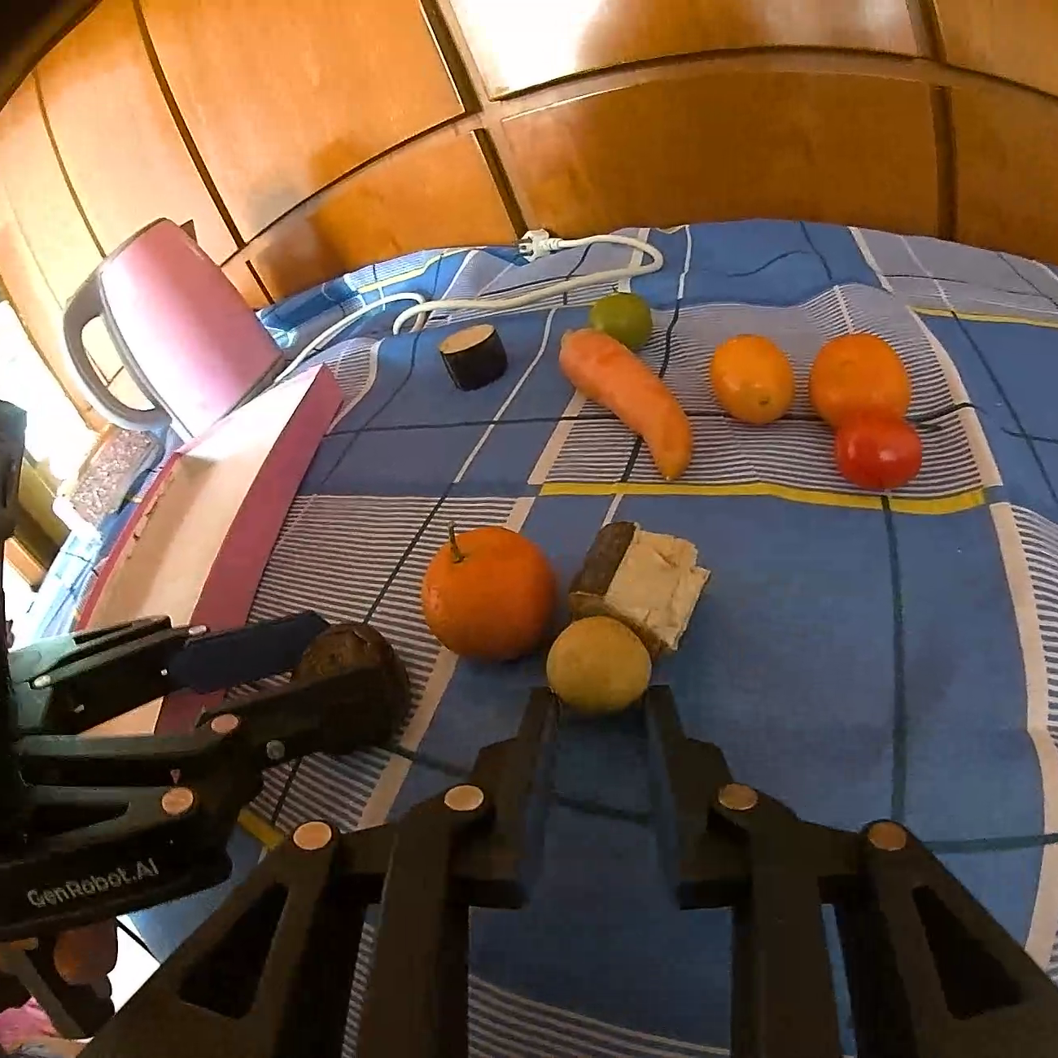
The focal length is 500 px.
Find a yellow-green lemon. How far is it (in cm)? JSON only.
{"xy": [600, 664], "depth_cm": 10.9}
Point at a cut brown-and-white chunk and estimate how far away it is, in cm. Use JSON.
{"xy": [643, 583], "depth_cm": 11.8}
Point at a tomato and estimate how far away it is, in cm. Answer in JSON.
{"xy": [879, 452], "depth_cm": 13.9}
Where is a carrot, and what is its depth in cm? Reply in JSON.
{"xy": [627, 400], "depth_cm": 18.9}
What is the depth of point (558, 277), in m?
0.307
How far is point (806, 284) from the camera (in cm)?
23.6
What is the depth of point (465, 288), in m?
0.357
